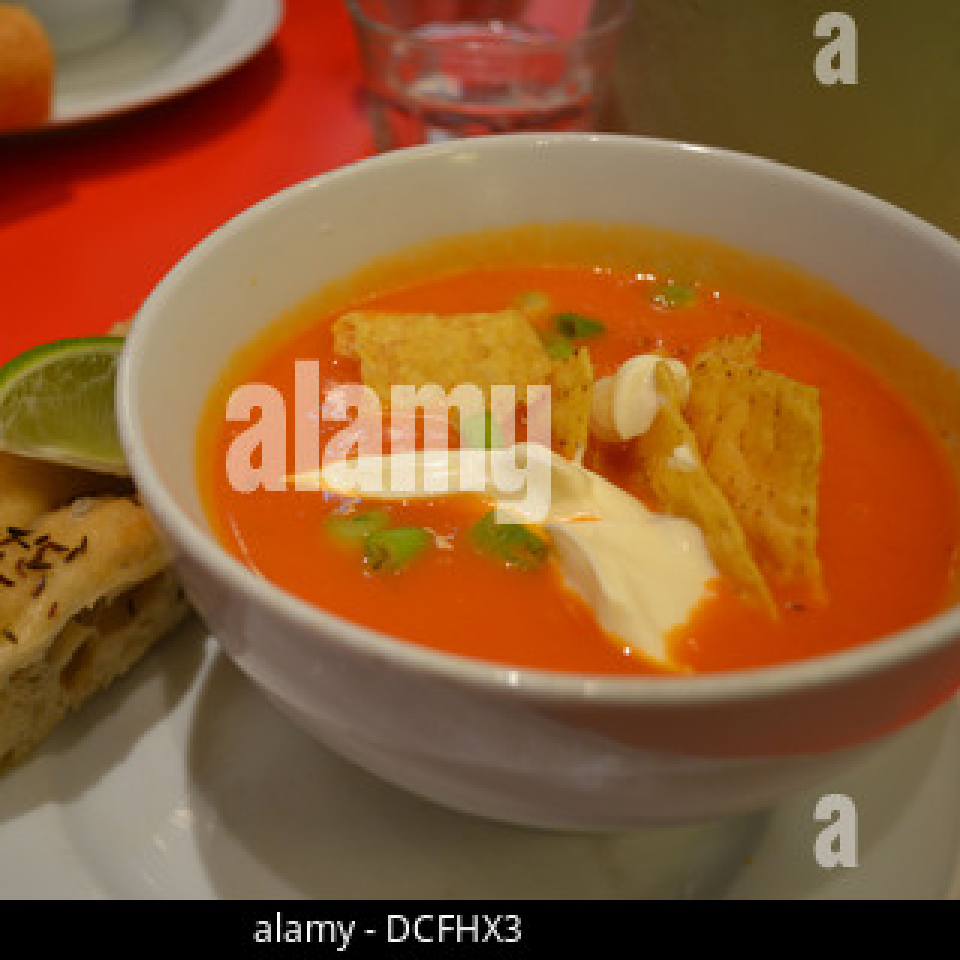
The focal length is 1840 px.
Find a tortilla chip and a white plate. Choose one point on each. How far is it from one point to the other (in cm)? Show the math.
Tortilla chip: at (762, 455), depth ≈ 35.3 cm
White plate: at (326, 817), depth ≈ 33.9 cm
Offset in the image plane ≈ 10.7 cm
Depth offset = 35.3 − 33.9 = 1.4 cm
Straight-line distance = √(offset in the image plane² + depth offset²) = √(10.7² + 1.4²) = 10.8 cm
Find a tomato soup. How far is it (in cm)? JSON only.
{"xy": [534, 606], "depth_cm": 33.4}
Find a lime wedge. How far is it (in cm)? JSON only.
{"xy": [55, 404], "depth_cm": 37.0}
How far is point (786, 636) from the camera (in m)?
0.33
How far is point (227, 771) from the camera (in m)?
0.35
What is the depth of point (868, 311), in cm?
37.8
